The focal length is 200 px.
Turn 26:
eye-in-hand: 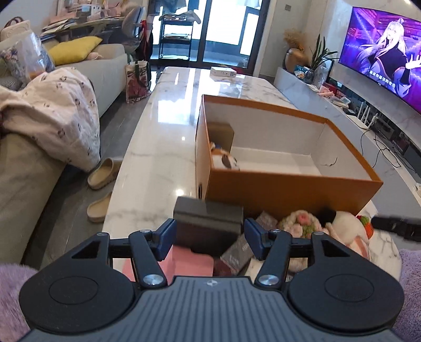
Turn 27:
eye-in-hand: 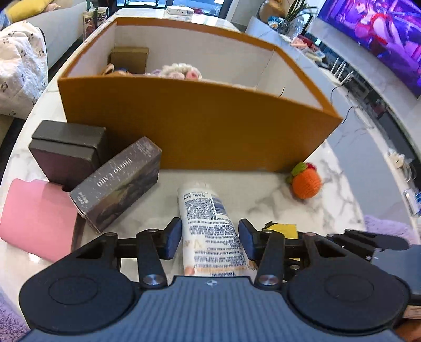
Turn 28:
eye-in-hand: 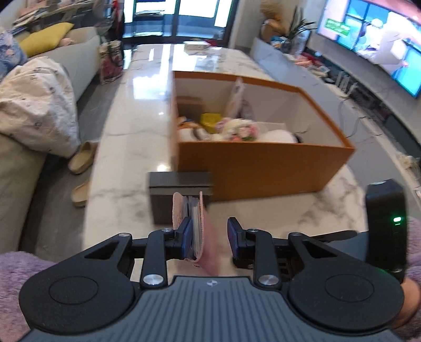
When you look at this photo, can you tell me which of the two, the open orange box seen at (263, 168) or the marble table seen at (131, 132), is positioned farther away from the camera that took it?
marble table

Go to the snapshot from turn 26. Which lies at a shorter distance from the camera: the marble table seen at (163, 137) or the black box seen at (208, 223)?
black box

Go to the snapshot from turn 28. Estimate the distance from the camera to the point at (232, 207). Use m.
0.295

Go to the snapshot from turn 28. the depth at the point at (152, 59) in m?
0.667

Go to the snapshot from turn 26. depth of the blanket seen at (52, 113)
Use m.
0.470

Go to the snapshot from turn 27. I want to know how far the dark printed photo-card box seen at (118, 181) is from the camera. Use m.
0.138

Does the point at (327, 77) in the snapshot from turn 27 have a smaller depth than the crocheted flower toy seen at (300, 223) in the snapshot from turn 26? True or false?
false

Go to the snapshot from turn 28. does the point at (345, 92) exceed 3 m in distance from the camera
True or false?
false

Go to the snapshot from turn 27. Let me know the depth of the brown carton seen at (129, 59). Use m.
0.239

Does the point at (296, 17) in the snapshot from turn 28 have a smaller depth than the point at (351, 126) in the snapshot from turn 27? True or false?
false

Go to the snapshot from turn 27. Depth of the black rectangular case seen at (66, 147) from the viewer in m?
0.120

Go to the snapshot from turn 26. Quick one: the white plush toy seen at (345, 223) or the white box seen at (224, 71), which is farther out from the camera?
white box

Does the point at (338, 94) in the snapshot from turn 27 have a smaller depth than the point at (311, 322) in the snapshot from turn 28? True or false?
false

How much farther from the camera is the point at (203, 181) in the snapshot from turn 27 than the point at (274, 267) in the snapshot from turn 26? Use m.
0.162

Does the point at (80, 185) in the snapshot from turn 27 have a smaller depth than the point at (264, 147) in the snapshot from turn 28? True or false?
true

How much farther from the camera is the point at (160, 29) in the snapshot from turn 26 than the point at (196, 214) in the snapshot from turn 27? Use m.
1.956

